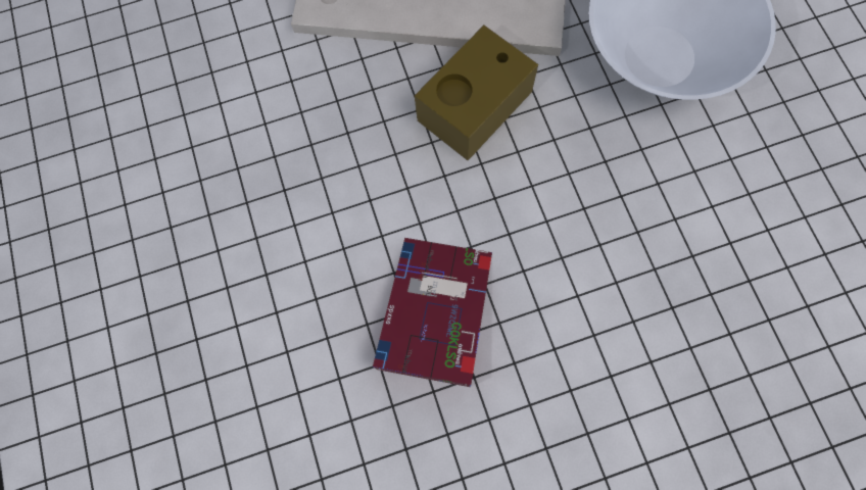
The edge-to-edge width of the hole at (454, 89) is 2.2 cm.
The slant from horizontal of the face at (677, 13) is 52 degrees.
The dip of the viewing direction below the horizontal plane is 74 degrees.
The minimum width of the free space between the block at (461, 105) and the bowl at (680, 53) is 3.6 cm.
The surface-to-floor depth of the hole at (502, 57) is 1.0 cm.
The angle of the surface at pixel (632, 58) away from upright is 90 degrees.
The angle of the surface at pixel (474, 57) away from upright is 90 degrees.
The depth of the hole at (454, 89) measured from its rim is 0.6 cm.
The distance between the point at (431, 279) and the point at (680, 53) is 23.1 cm.
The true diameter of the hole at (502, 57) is 0.8 cm.
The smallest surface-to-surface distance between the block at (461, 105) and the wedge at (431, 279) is 5.9 cm.
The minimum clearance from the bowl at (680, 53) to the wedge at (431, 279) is 13.1 cm.
